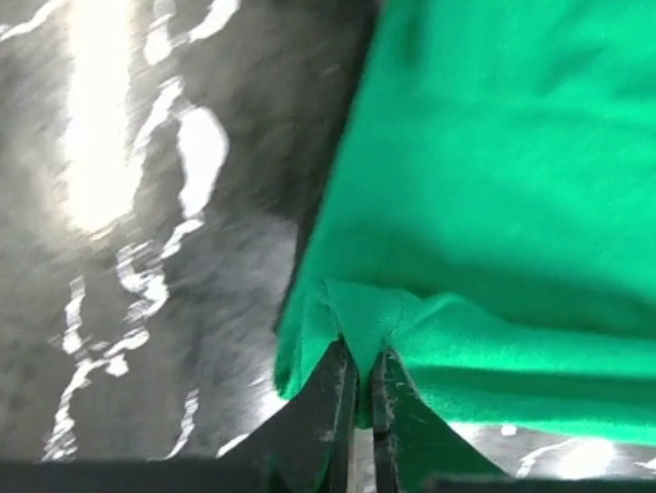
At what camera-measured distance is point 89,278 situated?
0.545ft

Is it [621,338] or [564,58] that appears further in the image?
[621,338]

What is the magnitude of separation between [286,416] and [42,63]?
9.1 centimetres

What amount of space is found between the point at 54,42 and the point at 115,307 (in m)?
0.07

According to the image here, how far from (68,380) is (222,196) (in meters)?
0.08

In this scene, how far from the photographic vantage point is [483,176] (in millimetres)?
148

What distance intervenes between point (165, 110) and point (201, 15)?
22mm

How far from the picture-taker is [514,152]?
145mm

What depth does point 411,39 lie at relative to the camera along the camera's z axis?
0.436 feet

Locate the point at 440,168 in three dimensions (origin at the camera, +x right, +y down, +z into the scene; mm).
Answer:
(26, -18, 148)

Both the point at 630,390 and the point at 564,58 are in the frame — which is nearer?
the point at 564,58

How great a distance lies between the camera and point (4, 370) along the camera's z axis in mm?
182

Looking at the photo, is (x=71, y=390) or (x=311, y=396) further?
(x=71, y=390)

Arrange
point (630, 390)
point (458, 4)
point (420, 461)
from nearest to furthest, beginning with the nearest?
point (420, 461) → point (458, 4) → point (630, 390)

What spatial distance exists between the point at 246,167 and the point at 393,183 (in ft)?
0.11

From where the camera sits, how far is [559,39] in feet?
0.43

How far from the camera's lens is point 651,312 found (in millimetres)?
165

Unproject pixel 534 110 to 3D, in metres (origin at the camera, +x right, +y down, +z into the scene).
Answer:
(0.046, -0.030, 0.139)

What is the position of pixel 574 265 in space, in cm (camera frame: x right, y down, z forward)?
(6.4, 0.5, 16.0)

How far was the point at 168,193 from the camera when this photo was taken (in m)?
0.15

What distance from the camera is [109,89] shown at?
140 mm

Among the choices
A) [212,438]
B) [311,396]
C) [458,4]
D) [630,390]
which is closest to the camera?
[311,396]

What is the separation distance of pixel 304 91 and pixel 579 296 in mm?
89
